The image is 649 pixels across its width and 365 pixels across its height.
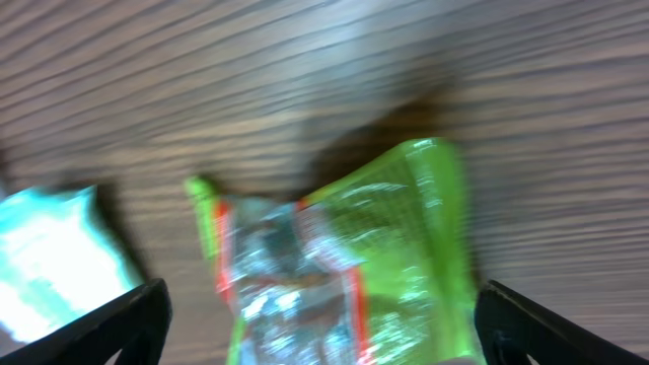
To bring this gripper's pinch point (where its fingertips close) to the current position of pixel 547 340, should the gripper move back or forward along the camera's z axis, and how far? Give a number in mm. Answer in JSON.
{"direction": "back", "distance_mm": 26}

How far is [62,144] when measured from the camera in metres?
0.212

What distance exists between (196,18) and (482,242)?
0.194 metres

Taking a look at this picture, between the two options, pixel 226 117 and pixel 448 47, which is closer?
pixel 448 47

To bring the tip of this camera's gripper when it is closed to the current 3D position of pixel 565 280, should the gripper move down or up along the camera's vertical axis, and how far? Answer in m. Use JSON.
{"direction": "down", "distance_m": 0.021}

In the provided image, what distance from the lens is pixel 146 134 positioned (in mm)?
198

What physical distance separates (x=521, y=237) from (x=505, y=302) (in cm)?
11.1

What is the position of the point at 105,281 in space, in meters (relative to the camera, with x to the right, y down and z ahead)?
(-0.143, 0.066, 0.216)

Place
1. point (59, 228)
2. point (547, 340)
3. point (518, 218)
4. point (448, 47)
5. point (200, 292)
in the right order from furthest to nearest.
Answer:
point (200, 292), point (59, 228), point (518, 218), point (448, 47), point (547, 340)

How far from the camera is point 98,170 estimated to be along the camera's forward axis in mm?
215

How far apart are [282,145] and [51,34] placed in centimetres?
14.5

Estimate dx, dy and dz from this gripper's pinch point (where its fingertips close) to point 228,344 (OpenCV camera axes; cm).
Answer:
(-7.3, 9.3, 16.2)

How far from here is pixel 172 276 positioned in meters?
0.240

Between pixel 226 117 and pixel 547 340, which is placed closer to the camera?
pixel 547 340

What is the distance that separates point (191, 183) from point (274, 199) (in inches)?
2.13

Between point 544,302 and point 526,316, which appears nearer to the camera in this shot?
point 526,316

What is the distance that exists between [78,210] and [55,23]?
10.7 cm

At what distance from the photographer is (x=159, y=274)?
0.792 feet

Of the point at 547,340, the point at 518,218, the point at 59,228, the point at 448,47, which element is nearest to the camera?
the point at 547,340

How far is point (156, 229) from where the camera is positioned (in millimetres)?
225

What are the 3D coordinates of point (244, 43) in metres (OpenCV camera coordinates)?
(-0.039, -0.070, 0.166)

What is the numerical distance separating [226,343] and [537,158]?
0.812ft

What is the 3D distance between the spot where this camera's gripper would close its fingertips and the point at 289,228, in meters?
0.086

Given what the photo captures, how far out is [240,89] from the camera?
6.91 inches

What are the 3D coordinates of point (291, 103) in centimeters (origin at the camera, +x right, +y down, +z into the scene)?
(-1.6, -4.1, 17.3)

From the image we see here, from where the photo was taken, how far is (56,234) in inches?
7.76

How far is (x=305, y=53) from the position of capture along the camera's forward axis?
16.2 cm
